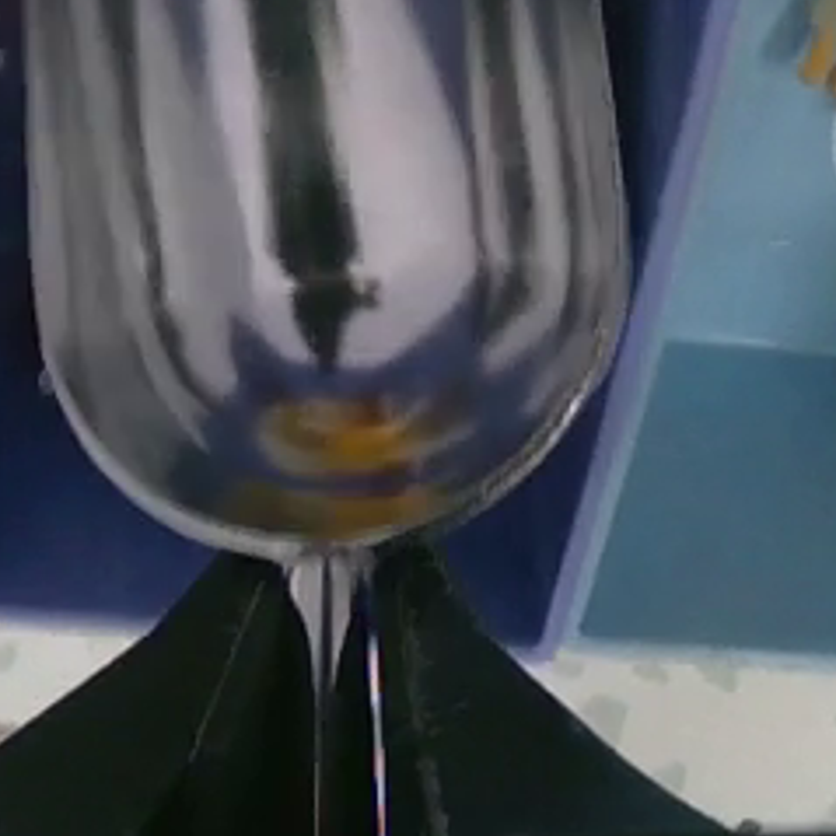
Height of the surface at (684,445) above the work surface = 0.03 m
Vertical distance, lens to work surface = 0.19 m
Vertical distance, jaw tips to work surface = 0.07 m
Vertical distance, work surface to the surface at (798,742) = 0.00 m
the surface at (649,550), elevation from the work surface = 0.05 m
